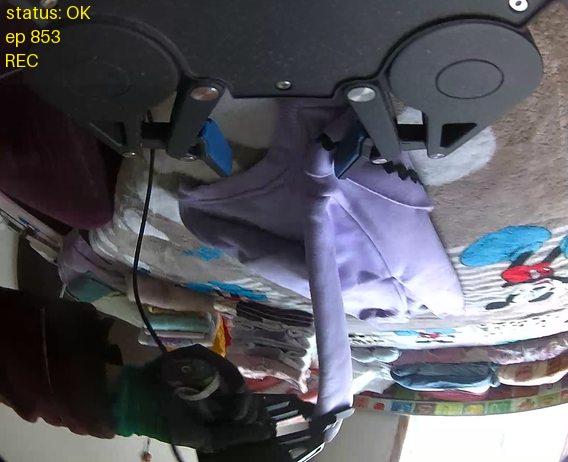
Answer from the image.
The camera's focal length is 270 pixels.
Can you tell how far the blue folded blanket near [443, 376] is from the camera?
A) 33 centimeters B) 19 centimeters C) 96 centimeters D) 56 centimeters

C

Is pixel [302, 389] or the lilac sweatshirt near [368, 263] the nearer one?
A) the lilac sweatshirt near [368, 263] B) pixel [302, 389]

A

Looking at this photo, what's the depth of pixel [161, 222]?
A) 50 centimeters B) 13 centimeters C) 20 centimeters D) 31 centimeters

D

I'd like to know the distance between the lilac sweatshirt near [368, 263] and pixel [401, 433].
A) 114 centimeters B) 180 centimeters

B

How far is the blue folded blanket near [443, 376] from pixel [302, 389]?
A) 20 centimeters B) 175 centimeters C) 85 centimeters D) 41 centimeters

C

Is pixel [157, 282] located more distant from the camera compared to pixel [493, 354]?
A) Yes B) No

B

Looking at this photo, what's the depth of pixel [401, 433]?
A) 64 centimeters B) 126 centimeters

B

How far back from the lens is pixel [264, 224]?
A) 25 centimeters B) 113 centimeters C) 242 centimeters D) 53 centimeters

A

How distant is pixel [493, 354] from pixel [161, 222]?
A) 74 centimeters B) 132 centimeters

B

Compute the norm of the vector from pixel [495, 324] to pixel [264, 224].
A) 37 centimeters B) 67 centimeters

B

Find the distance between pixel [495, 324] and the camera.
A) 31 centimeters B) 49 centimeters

B

